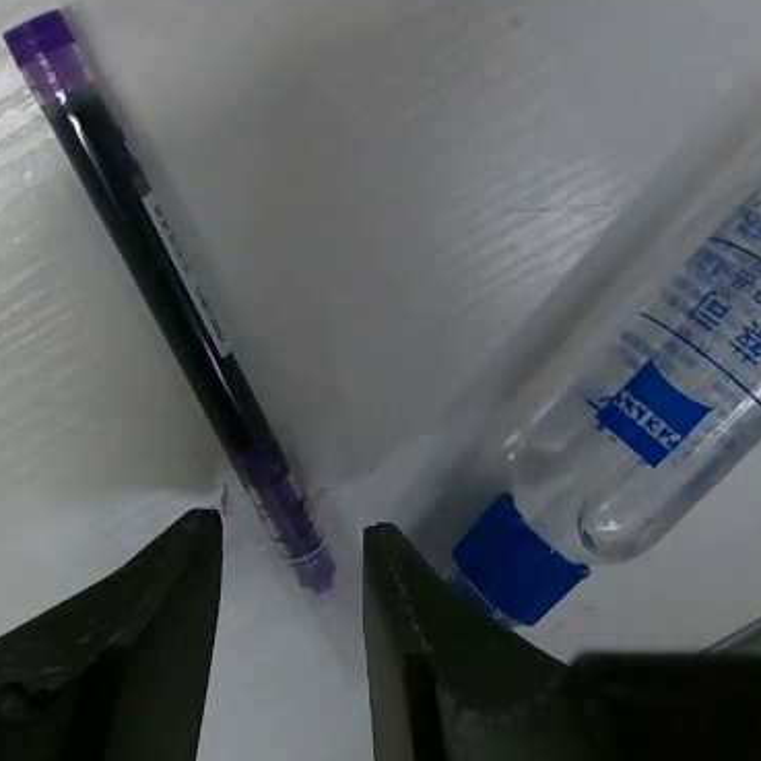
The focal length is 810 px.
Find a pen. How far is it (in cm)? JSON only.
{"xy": [42, 44], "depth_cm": 11.9}
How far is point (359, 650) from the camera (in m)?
0.185
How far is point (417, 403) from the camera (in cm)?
16.0
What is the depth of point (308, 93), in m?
0.131
